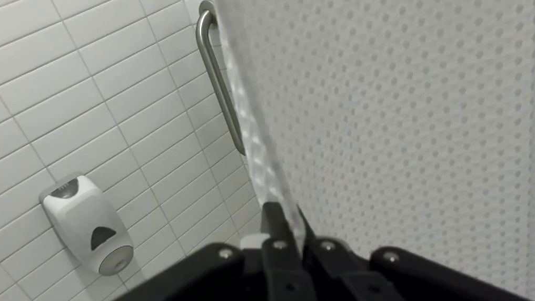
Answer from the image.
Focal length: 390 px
Q: Is the soap dispenser small enough across to fit a 11 in opening?
A: Yes
Q: Which is closer to the camera if you compare the soap dispenser and the grab bar? Tell me briefly.
A: The soap dispenser is closer to the camera.
Q: What's the length of the vector from the grab bar @ column 219, row 84 to the soap dispenser @ column 88, row 226? Tell me briefly.
A: Best guess: 22.8 in.
